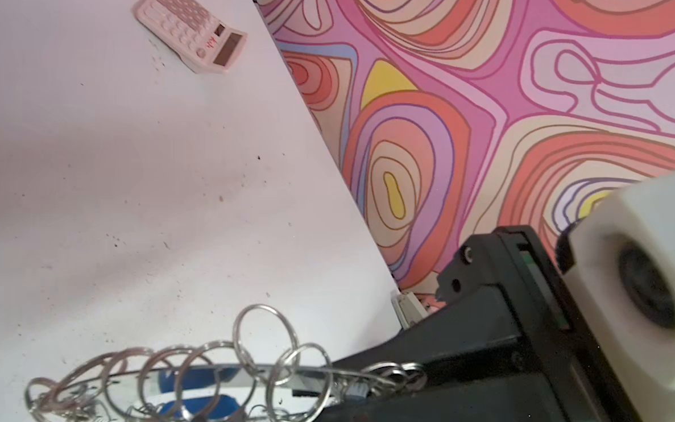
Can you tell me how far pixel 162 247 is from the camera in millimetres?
402

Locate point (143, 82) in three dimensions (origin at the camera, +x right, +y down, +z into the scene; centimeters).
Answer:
(-25.5, -15.8, 46.9)

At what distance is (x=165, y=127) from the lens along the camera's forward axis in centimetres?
46.9

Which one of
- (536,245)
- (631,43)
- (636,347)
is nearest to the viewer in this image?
(636,347)

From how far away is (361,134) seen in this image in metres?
0.814

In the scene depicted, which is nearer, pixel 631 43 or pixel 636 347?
pixel 636 347

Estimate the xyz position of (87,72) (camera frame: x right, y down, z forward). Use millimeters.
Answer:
(-294, -152, 410)

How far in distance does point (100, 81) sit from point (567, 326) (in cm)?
48.9

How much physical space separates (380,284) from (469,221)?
19.8 cm

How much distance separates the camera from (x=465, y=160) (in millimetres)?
730

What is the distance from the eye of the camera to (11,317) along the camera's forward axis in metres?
0.272

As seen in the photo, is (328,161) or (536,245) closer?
(536,245)

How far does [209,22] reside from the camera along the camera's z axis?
58.5 centimetres

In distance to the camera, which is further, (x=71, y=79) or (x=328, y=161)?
(x=328, y=161)

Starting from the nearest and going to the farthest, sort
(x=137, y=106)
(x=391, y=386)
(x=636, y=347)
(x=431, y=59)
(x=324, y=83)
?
(x=636, y=347) → (x=391, y=386) → (x=137, y=106) → (x=431, y=59) → (x=324, y=83)

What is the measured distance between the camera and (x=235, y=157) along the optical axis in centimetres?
55.0

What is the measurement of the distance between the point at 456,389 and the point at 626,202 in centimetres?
7.1

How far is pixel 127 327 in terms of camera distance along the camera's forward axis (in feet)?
1.121

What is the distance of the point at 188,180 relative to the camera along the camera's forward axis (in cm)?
46.6

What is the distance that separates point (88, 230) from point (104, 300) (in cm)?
6.7

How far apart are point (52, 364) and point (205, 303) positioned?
163mm

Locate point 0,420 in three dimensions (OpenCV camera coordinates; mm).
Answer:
(-251, 146, 245)

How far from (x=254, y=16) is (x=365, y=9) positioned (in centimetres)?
21.6
